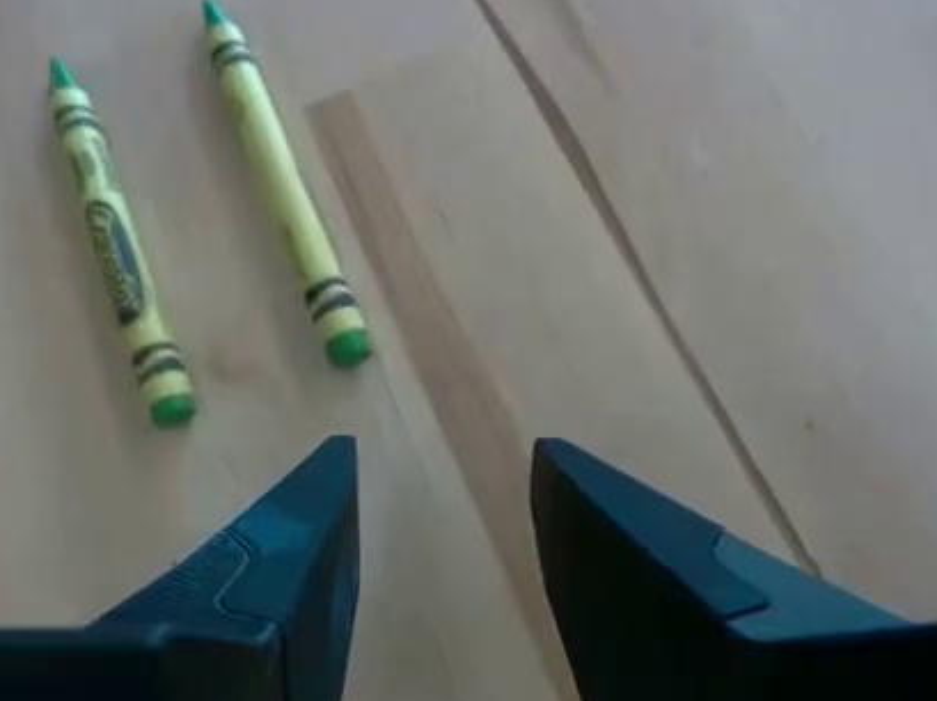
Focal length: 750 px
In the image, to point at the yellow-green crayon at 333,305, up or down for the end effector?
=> In the wrist camera frame, the gripper points at the yellow-green crayon at 333,305 by going up.
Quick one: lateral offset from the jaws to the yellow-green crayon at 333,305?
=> To be in line with the yellow-green crayon at 333,305, the fingertips should slide 0.022 metres to the left.
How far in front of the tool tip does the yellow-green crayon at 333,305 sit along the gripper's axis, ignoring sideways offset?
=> The axial distance from the jaws to the yellow-green crayon at 333,305 is 0.036 metres.
